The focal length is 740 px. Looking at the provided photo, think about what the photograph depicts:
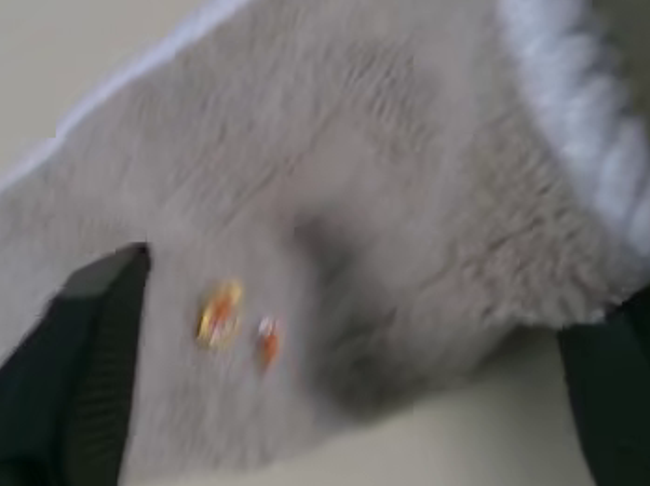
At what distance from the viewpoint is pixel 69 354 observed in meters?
0.09

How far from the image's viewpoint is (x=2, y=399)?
0.09 m

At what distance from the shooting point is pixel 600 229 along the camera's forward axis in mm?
104

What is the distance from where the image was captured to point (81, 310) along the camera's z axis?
0.10 metres

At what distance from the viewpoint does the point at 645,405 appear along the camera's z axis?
95 millimetres

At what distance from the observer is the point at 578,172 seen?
0.10m

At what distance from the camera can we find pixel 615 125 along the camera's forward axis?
105 millimetres
